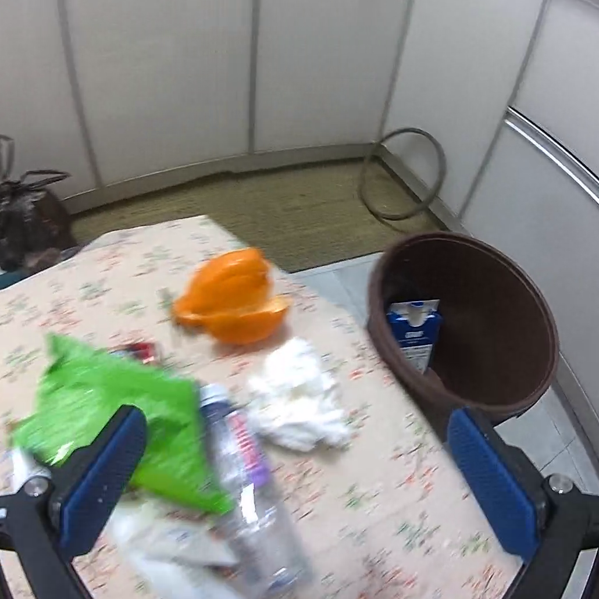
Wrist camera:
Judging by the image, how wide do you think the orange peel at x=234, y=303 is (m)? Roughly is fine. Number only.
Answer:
0.10
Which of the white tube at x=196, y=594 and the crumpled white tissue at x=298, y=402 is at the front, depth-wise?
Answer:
white tube
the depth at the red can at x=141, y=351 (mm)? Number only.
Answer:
293
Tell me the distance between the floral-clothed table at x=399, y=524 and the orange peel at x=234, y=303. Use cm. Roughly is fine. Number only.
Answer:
26
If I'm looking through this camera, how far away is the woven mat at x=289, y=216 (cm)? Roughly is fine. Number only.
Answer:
87
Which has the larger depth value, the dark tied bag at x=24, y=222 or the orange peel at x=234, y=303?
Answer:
dark tied bag
